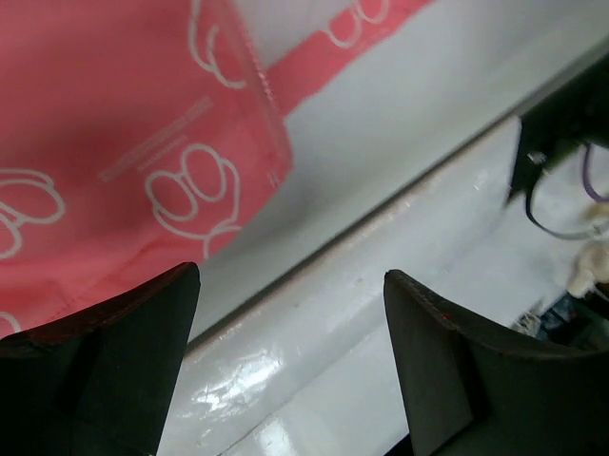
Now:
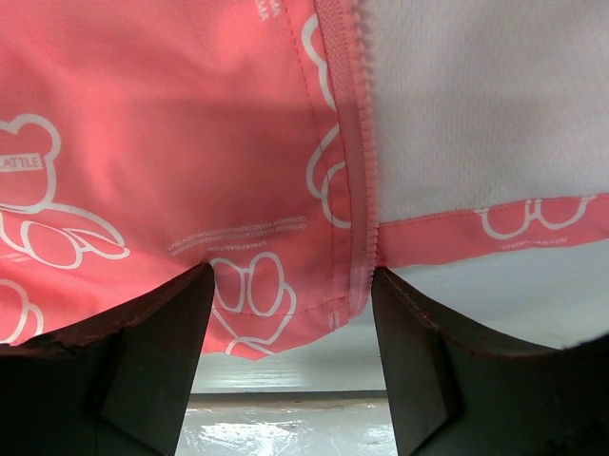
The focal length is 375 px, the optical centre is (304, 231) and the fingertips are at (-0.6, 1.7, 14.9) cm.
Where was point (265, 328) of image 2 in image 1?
[225, 208]
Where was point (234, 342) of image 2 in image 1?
[206, 242]
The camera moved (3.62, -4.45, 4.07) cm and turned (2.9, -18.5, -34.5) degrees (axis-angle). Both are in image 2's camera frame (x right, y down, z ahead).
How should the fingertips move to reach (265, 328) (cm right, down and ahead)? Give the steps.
Same point in image 1: (225, 208)
Lens distortion: small
Without the rotation = (225, 208) rotated by (-2.9, 18.5, 34.5) degrees = (361, 221)
Disparity in y = 221 − 328 = -107 px
Pixels from centre = 221 − 231 = -10 px
Depth = (focal length × move down − pixels from centre × move ahead) / disparity = (375 × (-4.45) − (-10) × 4.07) / (-107) = (-1668.75 − (-40.7)) / (-107) = -1628.05 / (-107) = 15.2 cm
Right of the camera = (x − centre x) × depth / focal length = (265 − 304) × 15.2 / 375 = -1.6 cm
Down from the camera = (y − centre y) × depth / focal length = (328 − 231) × 15.2 / 375 = 3.9 cm
From the fingertips = (right, down, depth) − fingertips = (-1.6, 3.9, 15.2) − (-0.6, 1.7, 14.9) = (-1.0, 2.2, 0.3) cm
Between the fingers? maybe
